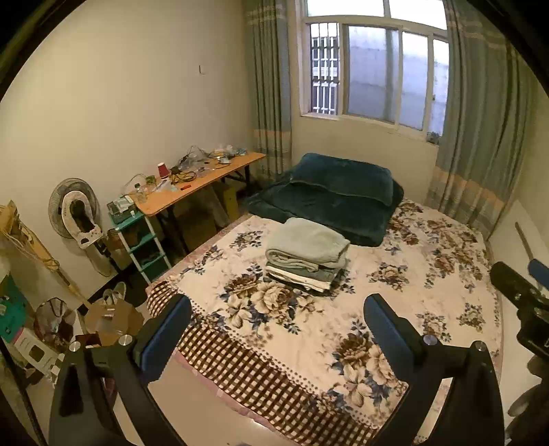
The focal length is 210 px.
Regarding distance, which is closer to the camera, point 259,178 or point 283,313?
point 283,313

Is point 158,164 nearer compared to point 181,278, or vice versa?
point 181,278

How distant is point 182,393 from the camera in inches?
31.52

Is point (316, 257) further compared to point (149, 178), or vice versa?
point (149, 178)

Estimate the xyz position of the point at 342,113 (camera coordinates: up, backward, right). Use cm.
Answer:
(122.1, -184.5, 68.1)

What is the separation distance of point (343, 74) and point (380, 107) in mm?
496

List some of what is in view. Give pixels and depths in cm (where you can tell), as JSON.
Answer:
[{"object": "red cup", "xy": [164, 171], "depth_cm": 155.0}, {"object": "bed", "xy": [429, 274], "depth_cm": 95.4}, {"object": "small green shelf rack", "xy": [141, 240], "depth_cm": 133.1}, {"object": "wooden bench", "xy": [166, 197], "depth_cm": 134.7}, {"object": "window", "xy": [371, 69]}]

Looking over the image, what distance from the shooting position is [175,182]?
1.515 meters

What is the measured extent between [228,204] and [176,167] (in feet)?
2.185

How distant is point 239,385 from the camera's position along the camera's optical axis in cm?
61.1

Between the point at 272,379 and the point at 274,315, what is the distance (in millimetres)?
292

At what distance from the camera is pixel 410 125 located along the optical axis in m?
1.498

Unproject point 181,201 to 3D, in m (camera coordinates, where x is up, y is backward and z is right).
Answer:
(0.319, -1.995, -0.974)

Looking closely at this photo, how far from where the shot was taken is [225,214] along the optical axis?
2109mm

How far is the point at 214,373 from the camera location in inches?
25.32

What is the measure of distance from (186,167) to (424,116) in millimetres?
2240

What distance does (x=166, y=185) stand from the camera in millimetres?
1466

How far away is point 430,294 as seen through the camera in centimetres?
85.7
